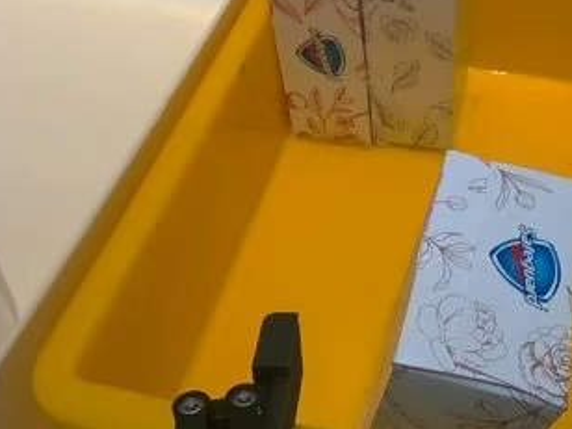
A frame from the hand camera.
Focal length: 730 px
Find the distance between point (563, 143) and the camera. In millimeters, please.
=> Roughly 312 mm from the viewpoint.
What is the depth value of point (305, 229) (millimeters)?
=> 296 mm.
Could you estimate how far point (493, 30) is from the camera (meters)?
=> 0.327 m.
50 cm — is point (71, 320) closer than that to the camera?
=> Yes
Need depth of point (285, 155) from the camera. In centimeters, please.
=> About 32.1 cm.
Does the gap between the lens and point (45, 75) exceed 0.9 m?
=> No
